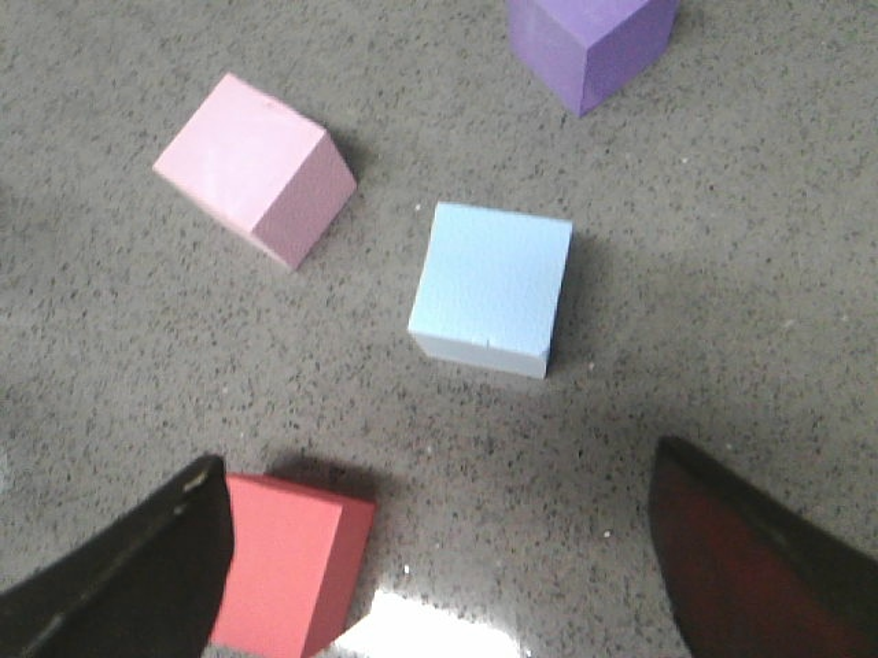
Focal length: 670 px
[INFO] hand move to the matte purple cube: right by 63 mm, up by 76 mm, forward by 233 mm
